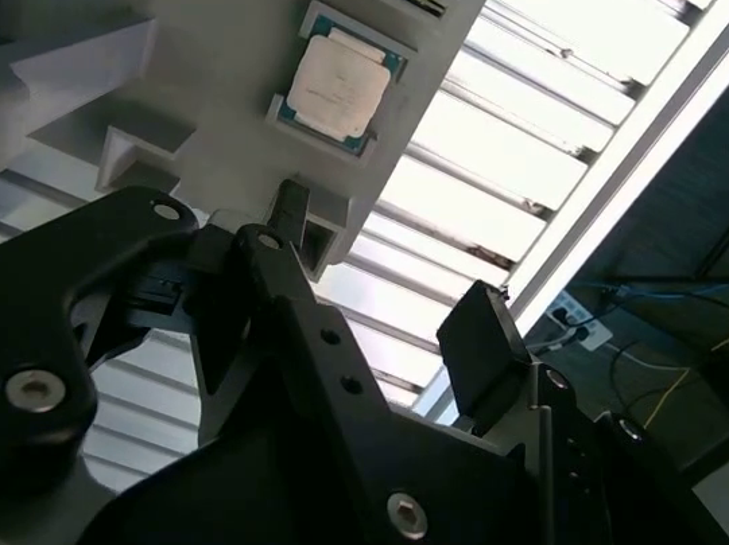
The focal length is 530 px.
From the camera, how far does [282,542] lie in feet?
0.20

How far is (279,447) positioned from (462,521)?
27 mm

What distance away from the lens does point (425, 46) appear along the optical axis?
0.873ft

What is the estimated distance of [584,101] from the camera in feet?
0.94

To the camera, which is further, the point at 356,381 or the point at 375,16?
the point at 375,16

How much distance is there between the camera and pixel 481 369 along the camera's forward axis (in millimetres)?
129

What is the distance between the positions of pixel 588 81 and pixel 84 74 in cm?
24.1

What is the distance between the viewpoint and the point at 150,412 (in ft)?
1.36

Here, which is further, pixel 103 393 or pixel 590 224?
pixel 103 393

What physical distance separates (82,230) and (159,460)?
0.42 m

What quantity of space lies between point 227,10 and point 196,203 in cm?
10.8

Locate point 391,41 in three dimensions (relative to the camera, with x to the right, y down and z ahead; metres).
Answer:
(0.013, -0.111, 0.256)

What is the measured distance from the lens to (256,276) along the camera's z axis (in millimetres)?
98

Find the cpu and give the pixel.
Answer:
(341, 81)

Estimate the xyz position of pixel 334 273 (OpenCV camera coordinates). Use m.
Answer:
(-0.019, 0.001, 0.345)

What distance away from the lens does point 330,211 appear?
0.29 m

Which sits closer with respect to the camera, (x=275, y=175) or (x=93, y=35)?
(x=93, y=35)

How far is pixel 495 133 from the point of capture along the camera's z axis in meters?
0.30
